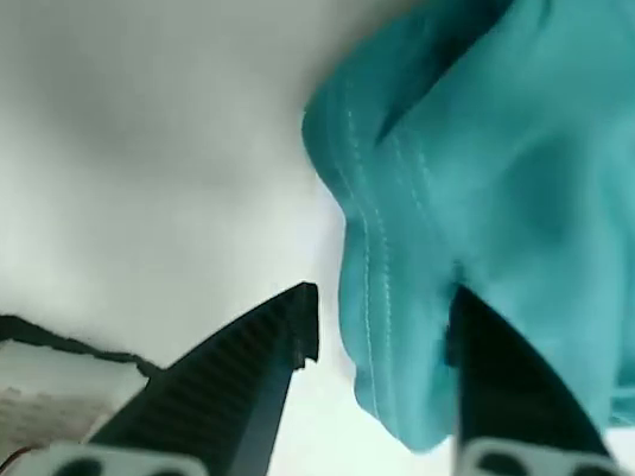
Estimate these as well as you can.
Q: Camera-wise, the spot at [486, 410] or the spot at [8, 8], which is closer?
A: the spot at [486, 410]
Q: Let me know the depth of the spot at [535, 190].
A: 4.8 inches
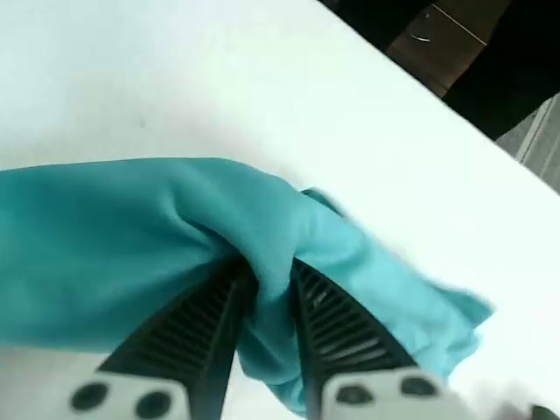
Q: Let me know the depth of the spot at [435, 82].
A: 45.6 inches
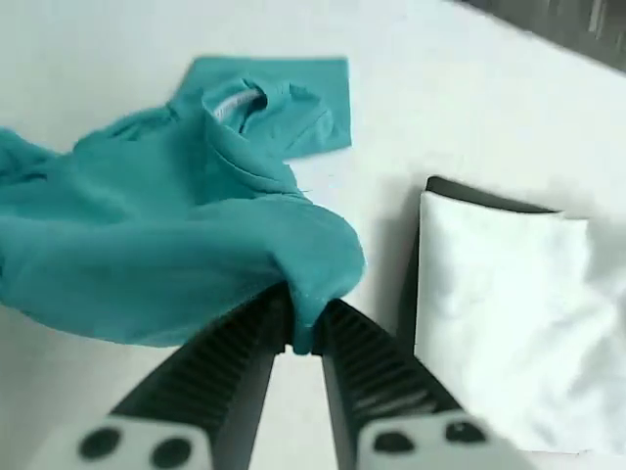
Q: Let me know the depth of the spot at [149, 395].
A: 3.4 inches
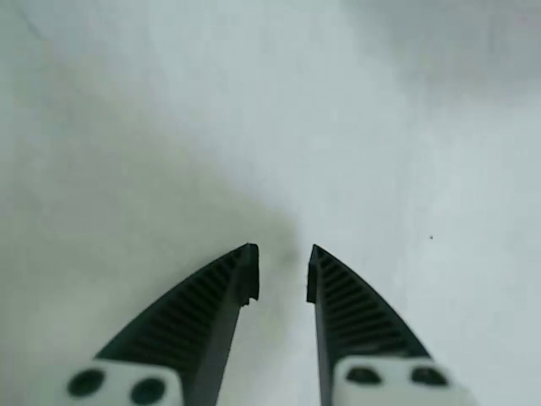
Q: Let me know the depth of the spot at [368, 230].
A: 5.4 inches
